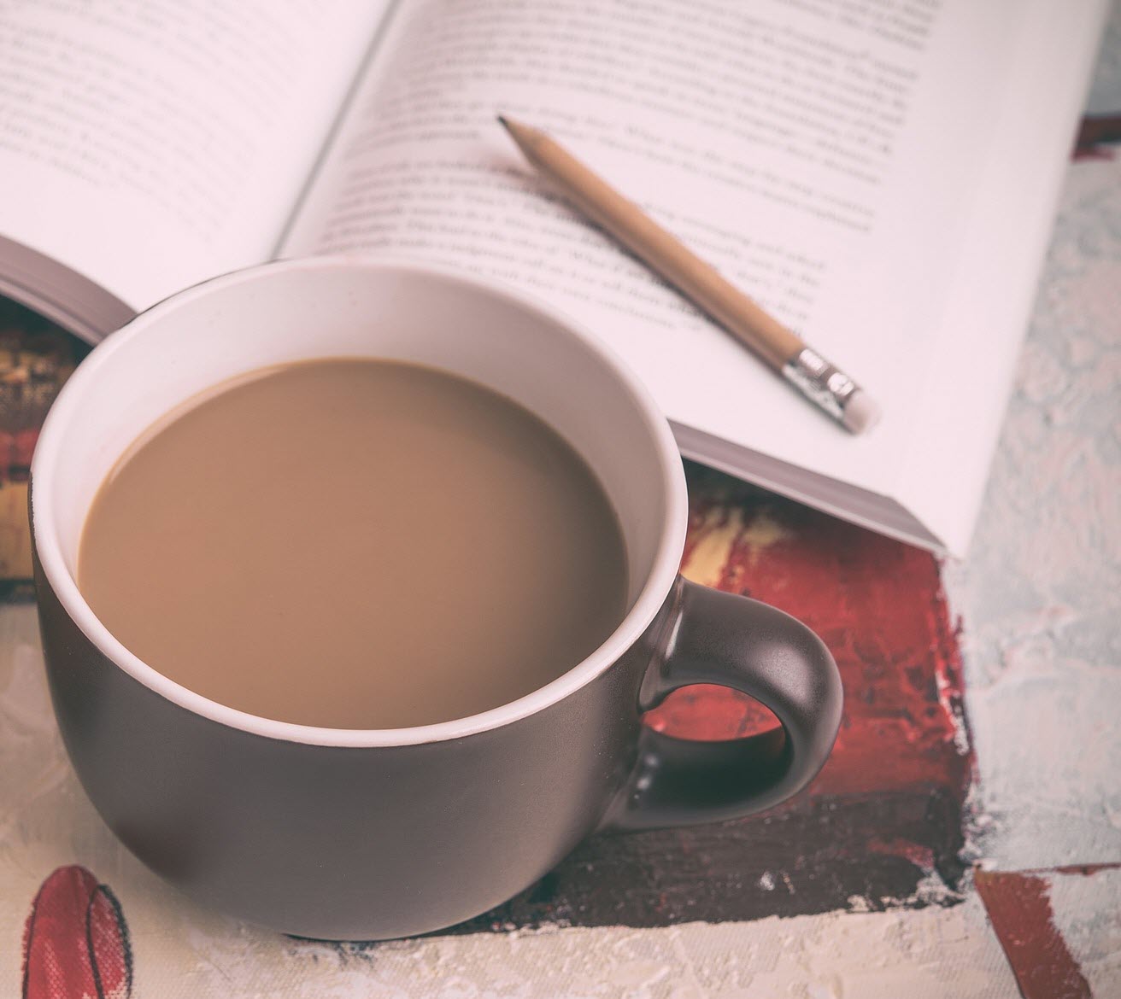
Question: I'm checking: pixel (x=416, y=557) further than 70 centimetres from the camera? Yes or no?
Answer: No.

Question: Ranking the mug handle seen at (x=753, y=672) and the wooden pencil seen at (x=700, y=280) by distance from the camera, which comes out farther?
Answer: I'd go with the wooden pencil.

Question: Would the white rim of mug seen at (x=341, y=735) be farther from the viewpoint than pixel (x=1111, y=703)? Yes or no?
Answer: No.

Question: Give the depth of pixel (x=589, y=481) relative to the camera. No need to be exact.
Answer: Depth: 33 centimetres.

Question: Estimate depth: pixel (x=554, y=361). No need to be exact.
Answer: That's 33 centimetres.

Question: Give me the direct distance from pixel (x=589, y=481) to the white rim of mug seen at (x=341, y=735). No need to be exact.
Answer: I get 9 centimetres.

